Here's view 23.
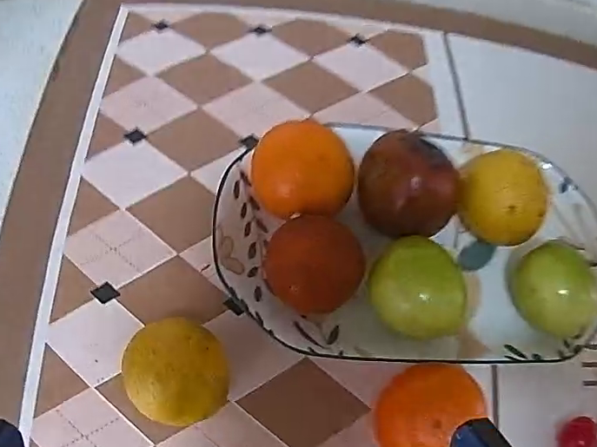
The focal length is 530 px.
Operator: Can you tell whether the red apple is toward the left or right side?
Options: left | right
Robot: right
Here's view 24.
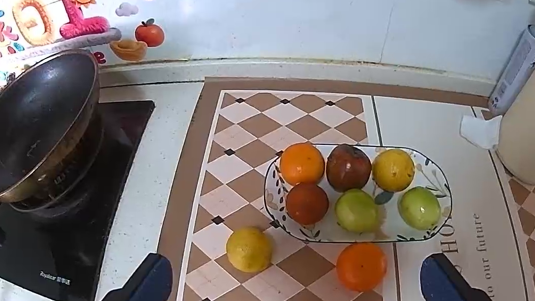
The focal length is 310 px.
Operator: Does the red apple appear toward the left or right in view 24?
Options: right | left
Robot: left
